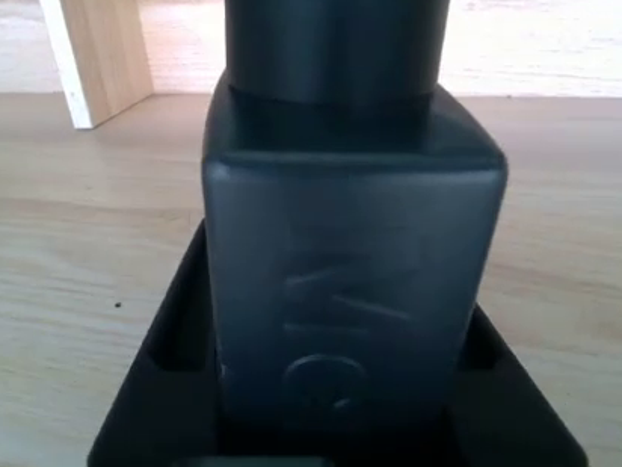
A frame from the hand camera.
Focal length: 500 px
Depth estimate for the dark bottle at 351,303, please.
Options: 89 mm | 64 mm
64 mm
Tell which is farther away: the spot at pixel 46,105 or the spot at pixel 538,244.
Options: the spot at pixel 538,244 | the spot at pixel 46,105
the spot at pixel 46,105
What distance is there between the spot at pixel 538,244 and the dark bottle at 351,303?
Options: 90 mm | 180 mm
180 mm
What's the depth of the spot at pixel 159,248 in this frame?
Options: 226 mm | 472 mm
226 mm
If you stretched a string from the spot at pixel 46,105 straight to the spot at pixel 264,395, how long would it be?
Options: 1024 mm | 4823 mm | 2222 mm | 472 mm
472 mm
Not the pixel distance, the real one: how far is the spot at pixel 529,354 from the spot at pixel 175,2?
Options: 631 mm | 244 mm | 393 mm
393 mm
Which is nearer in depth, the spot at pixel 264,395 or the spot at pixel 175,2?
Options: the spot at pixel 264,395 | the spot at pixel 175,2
the spot at pixel 264,395
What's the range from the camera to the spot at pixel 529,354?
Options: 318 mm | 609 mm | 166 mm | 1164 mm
166 mm
